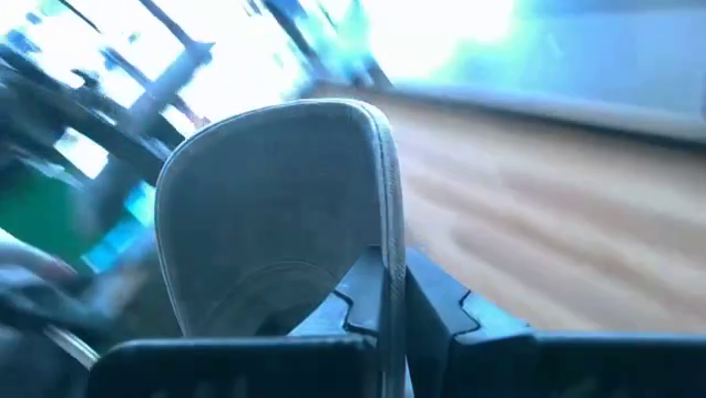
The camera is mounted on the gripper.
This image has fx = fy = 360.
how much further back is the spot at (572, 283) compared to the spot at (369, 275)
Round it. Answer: Roughly 10 in.
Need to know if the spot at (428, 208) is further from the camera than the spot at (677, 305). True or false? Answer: True.
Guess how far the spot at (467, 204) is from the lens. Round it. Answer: It's roughly 18 in from the lens.
